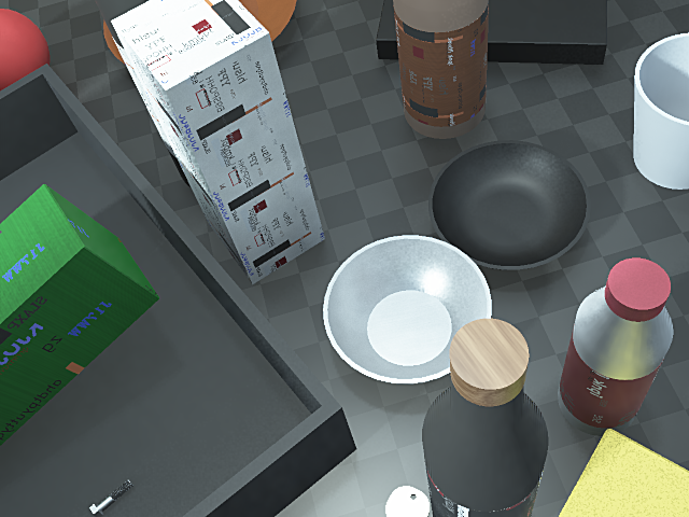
Prompt: Range to the bottle at (x=616, y=348) (millimeters)? Answer in JSON.
Response: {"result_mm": 421}

Prompt: How far back from the lens is the bolt at (x=110, y=499) (millimeters)? Answer in JSON.
Response: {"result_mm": 524}

Prompt: Quick check: how far is the box at (x=226, y=124) from the bottle at (x=616, y=348) (millimeters)? Answer in JSON.
Response: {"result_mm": 255}

Prompt: Is the spot at (x=264, y=359) set back farther from the camera than the box at (x=226, y=124)? Answer in JSON.
Response: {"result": true}

Prompt: Where along the depth axis is the spot at (x=24, y=308), counting from the camera (millimeters)? Answer in JSON.
Response: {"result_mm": 462}

